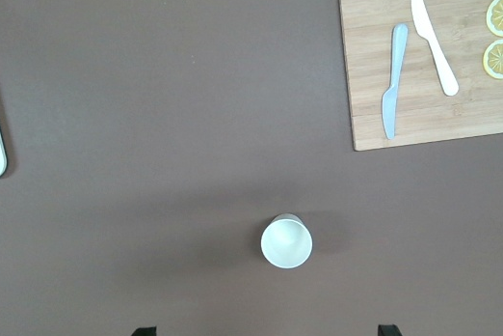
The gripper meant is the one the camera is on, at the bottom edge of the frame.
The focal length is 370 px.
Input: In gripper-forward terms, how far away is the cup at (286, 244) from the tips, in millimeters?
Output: 401 mm more.
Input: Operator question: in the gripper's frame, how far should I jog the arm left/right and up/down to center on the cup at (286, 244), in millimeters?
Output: You'd move 6 mm right and 62 mm down.
